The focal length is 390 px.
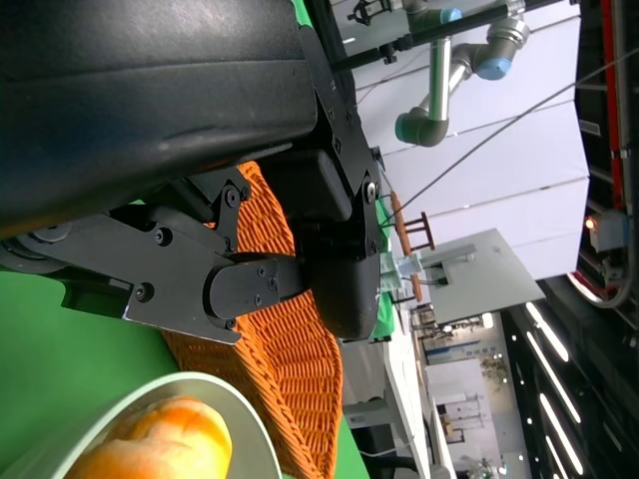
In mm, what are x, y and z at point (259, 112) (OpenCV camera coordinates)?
(-14, -26, 80)

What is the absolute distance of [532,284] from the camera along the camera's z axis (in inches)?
50.64

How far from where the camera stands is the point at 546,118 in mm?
1777

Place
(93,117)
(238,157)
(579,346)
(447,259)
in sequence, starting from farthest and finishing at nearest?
(579,346), (447,259), (238,157), (93,117)

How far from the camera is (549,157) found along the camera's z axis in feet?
5.984

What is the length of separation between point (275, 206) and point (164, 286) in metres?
0.358

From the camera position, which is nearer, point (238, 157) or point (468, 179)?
point (238, 157)

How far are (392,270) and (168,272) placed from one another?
3.170 feet

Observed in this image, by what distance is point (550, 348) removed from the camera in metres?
4.857

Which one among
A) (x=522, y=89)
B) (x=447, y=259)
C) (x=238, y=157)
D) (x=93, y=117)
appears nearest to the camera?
(x=93, y=117)

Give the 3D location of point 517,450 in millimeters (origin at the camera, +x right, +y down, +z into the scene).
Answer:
(2433, 2667, 4920)

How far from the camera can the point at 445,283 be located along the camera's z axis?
143.8 centimetres

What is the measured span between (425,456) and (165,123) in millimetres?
1519

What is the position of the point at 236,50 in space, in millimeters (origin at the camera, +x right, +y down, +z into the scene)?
(-17, -37, 76)

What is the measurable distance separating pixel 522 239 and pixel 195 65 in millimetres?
2247

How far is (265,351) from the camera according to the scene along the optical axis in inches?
18.37

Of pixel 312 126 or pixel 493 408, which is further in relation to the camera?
pixel 493 408

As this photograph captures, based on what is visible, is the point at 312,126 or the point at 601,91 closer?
the point at 312,126

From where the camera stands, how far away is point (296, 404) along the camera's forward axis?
0.442 meters

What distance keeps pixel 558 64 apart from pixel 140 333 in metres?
1.968

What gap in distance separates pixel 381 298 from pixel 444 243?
70.4cm

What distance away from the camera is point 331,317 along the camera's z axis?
14.1 centimetres

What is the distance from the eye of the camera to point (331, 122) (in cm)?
11.2
